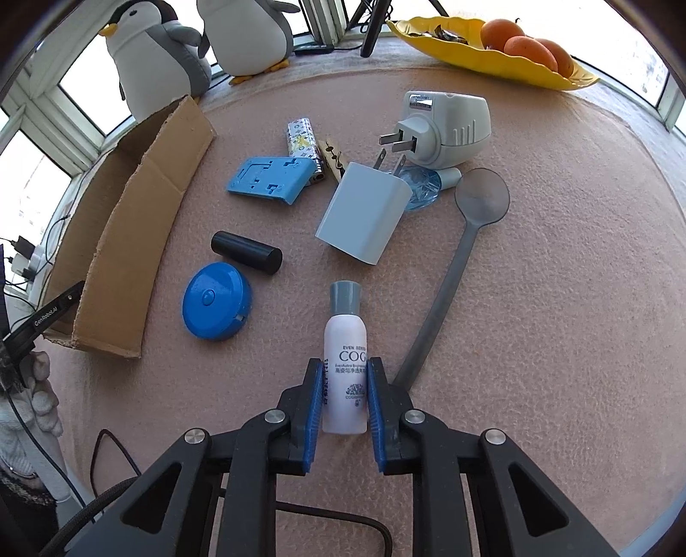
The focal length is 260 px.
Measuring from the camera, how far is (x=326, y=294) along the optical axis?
14.8cm

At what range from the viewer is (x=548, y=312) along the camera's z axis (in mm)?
119

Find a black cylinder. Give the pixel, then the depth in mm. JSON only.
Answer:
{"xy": [247, 252], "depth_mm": 151}

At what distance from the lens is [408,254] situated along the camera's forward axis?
0.480 feet

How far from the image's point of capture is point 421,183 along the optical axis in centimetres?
14.6

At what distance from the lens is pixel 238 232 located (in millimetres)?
176

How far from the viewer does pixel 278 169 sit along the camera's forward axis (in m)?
0.169

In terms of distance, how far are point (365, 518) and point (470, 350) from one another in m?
0.106

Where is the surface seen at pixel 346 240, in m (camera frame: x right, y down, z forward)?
(0.001, -0.029, 0.131)

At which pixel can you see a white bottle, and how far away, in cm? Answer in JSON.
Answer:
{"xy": [346, 343], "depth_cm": 11.5}

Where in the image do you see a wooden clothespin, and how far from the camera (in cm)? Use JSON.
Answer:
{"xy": [333, 161], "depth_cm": 16.6}

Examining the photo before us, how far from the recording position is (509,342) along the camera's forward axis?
0.393ft

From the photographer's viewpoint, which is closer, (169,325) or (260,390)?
(260,390)

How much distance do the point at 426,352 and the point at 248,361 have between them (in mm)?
99

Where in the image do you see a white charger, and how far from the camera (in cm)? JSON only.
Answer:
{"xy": [365, 212], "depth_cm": 12.7}

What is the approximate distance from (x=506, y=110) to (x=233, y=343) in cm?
31.1

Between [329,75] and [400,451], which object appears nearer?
[400,451]

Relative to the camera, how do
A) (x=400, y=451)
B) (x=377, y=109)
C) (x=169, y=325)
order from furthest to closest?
1. (x=377, y=109)
2. (x=169, y=325)
3. (x=400, y=451)

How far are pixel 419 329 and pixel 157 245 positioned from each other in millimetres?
206

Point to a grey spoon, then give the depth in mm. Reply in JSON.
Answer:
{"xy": [455, 266], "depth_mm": 137}

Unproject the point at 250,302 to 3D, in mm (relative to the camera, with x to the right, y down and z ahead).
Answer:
(-57, 2, 153)

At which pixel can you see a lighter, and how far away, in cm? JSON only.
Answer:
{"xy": [302, 142], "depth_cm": 18.1}

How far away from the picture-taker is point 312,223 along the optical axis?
165 millimetres
